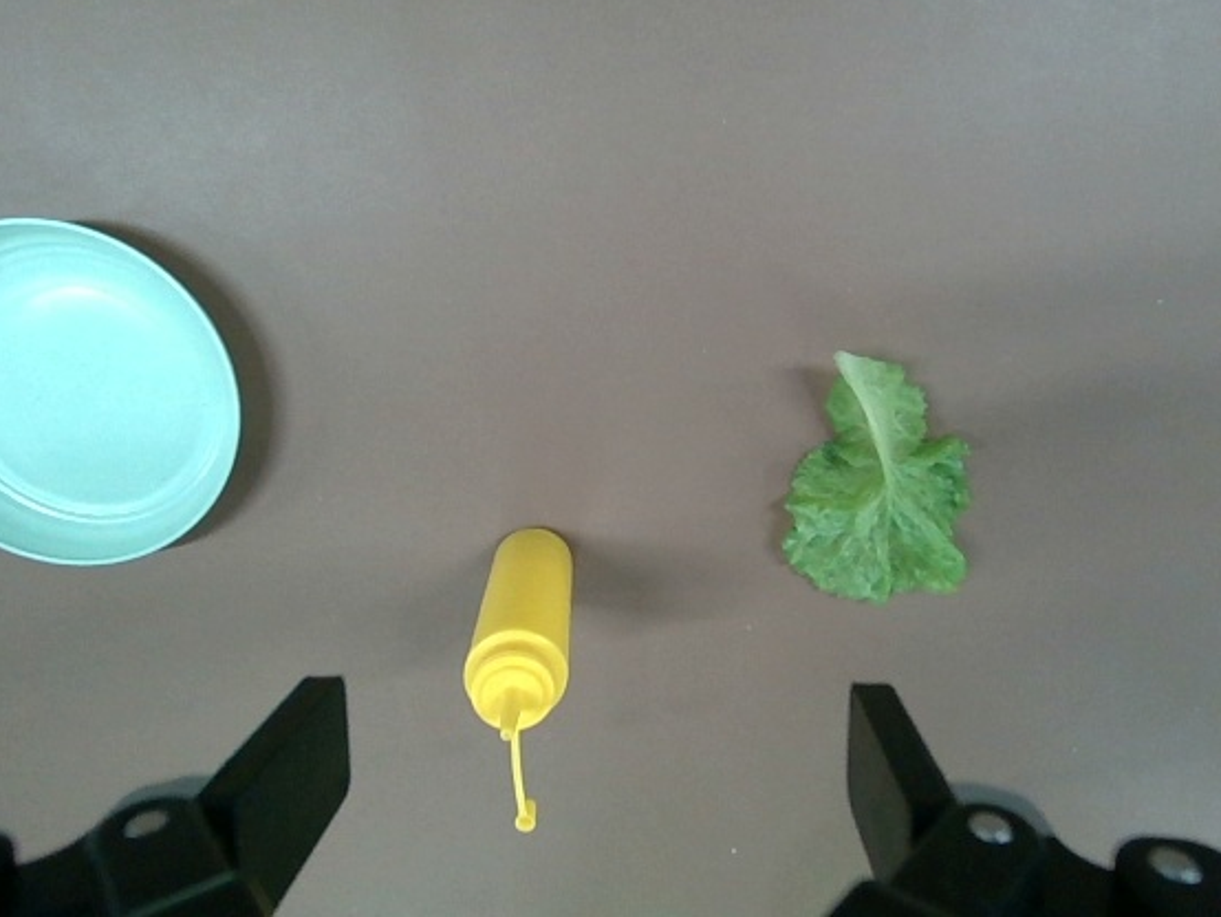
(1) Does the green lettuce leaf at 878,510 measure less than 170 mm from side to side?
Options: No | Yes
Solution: Yes
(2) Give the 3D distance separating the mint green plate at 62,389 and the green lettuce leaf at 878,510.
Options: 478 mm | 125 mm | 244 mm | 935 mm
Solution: 478 mm
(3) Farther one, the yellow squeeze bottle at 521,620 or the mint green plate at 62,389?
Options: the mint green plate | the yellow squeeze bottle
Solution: the mint green plate
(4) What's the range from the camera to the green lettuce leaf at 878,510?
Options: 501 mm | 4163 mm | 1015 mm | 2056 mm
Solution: 501 mm
